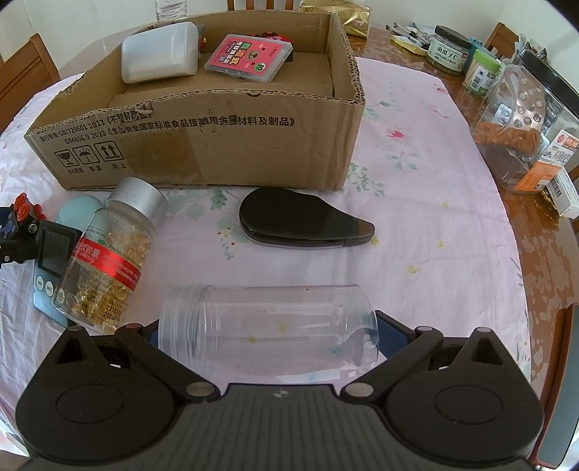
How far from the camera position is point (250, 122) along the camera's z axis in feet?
0.432

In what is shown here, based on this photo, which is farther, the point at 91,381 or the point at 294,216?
the point at 294,216

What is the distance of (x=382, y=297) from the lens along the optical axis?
0.154 m

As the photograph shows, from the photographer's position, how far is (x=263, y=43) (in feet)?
0.722

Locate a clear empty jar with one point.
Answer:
(268, 322)

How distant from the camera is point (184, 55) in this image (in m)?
0.213

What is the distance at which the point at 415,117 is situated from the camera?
0.786ft

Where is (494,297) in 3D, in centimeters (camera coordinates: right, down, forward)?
(16.0, 3.7, 15.2)

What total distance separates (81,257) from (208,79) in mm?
224

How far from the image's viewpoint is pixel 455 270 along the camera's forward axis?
0.162m

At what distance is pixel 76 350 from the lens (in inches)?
2.63

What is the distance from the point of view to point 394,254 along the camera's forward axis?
6.58 inches

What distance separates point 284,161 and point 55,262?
0.168 metres

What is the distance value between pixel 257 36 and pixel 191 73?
0.094 m

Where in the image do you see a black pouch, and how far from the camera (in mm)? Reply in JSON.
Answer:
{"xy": [300, 221], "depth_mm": 164}

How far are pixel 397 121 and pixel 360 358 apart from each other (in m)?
0.228

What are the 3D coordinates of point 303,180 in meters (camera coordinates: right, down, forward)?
(0.015, -0.044, 0.170)

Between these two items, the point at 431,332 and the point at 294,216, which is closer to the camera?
the point at 431,332

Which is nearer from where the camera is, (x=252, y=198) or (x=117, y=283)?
(x=117, y=283)
